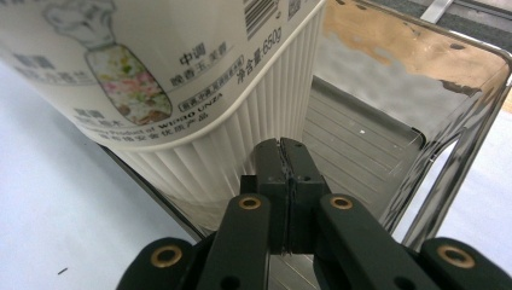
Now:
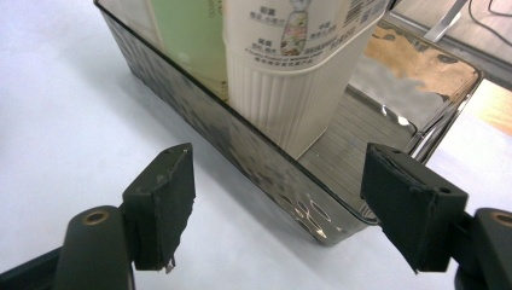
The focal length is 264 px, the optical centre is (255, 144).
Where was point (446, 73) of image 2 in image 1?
[462, 63]
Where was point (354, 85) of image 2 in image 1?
[337, 85]
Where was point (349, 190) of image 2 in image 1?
hidden
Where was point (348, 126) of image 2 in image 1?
[332, 143]
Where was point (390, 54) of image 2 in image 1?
[378, 43]
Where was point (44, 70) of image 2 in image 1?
out of view
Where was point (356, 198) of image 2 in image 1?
hidden
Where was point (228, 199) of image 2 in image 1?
hidden
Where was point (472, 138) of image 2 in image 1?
[505, 142]
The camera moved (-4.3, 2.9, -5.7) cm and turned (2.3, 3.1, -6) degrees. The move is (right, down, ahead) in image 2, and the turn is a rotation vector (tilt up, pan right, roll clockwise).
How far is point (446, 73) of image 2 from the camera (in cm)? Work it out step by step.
Same point in image 1: (462, 63)
Lens distortion: small
With the camera's turn undone = (462, 63) rotated by (-2.3, -3.1, 6) degrees = (444, 98)
Shift in y = 98 - 73 = 25 px
Pixels from centre = 98 - 144 = -46 px
Depth = (focal length * move down - pixels from centre * move ahead) / shift = (264 * 2.9 - (-46) * (-5.7)) / 25 = (765.6 - 262.2) / 25 = 503.4 / 25 = 20.1 cm
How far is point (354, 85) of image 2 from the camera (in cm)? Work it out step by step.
Same point in image 1: (337, 85)
Lens distortion: small
With the camera's turn undone = (337, 85) rotated by (-2.3, -3.1, 6) degrees = (326, 105)
Shift in x = 326 - 354 = -28 px
Pixels from centre = 326 - 255 = 71 px
Depth = (focal length * move right - pixels from centre * move ahead) / shift = (264 * (-4.3) - 71 * (-5.7)) / (-28) = (-1135.2 - (-404.7)) / (-28) = -730.5 / (-28) = 26.1 cm
